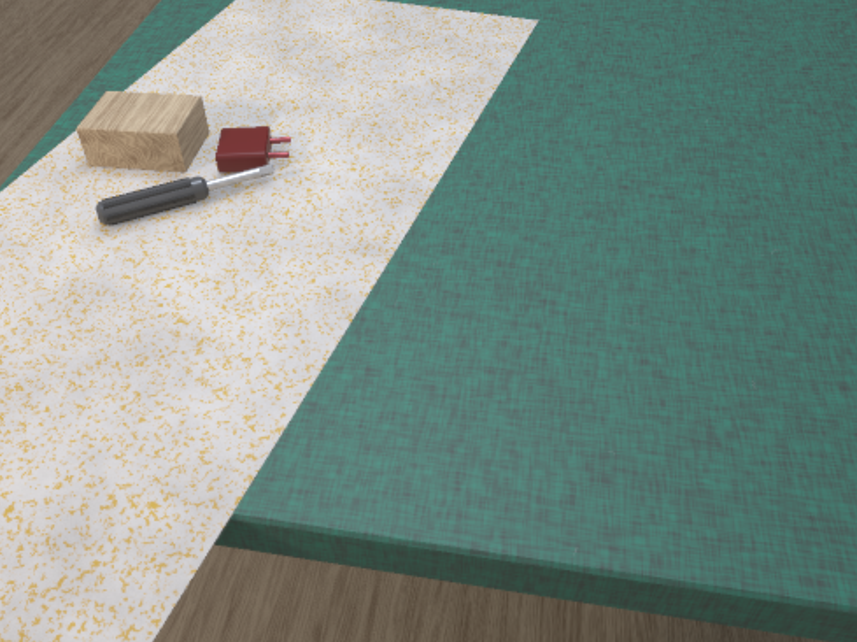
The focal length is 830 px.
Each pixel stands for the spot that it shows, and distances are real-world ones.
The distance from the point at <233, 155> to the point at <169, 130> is 5 cm.
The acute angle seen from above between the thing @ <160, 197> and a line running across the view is 25°.
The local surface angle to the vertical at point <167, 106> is 90°.
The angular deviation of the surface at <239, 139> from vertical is 90°.
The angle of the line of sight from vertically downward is 46°.
